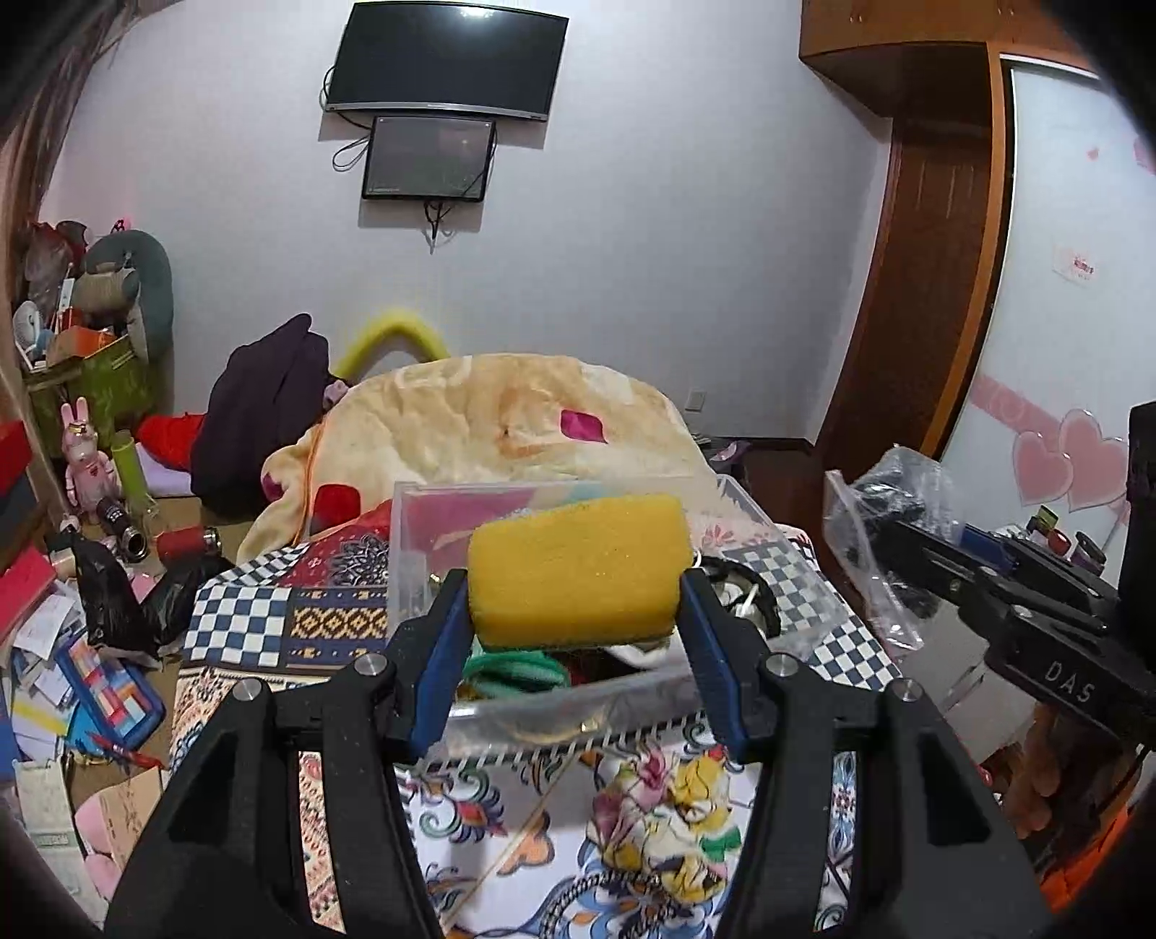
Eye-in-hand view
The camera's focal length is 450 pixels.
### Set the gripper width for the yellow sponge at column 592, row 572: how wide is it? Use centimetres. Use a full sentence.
The estimated width of the yellow sponge at column 592, row 572 is 3.7 centimetres.

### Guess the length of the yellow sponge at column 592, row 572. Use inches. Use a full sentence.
The overall length of the yellow sponge at column 592, row 572 works out to 2.2 inches.

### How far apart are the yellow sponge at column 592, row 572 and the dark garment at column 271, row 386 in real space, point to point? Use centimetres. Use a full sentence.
The 3D distance between the yellow sponge at column 592, row 572 and the dark garment at column 271, row 386 comes to 81.2 centimetres.

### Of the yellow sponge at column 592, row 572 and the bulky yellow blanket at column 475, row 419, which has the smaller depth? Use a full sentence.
Measured from the camera, the closer of the yellow sponge at column 592, row 572 and the bulky yellow blanket at column 475, row 419 is the yellow sponge.

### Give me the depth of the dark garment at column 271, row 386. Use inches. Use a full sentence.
Looking through the camera, the dark garment at column 271, row 386 is about 26.1 inches away.

